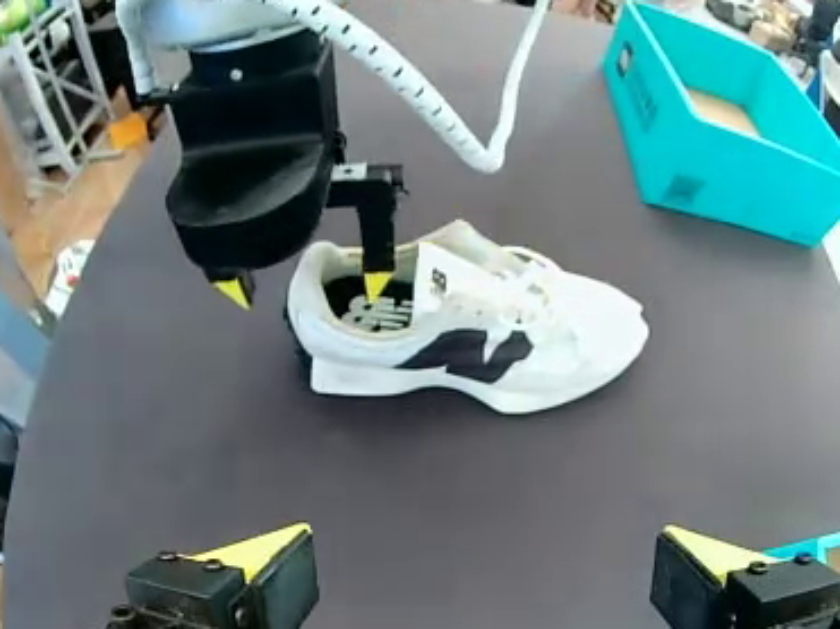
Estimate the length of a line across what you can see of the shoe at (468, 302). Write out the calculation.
Actual size ≈ 12.0 cm
Endpoints: (459, 390), (476, 232)
Size in pixels = √((476 − 459)² + (390 − 232)²) = 159 px
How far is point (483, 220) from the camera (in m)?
0.480
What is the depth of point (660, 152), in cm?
49.1
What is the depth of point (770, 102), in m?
0.639
